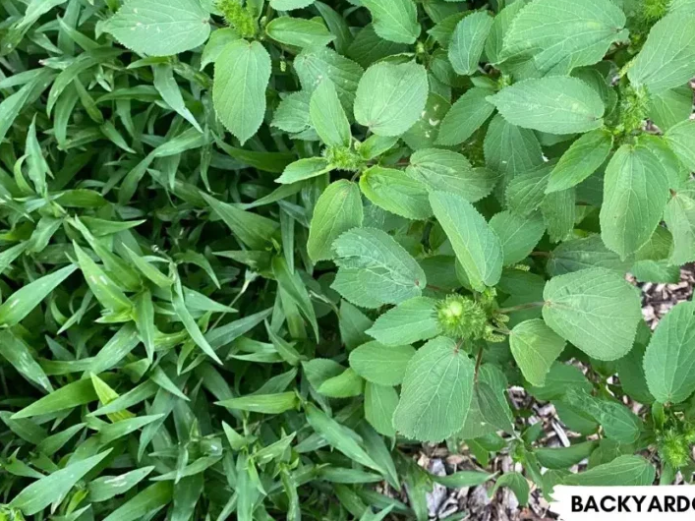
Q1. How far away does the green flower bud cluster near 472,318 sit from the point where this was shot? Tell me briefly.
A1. Approximately 48 cm.

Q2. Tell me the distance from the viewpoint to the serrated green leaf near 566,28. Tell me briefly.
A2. 46 cm or so.

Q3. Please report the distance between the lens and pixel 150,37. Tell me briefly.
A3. Maybe 48 cm.

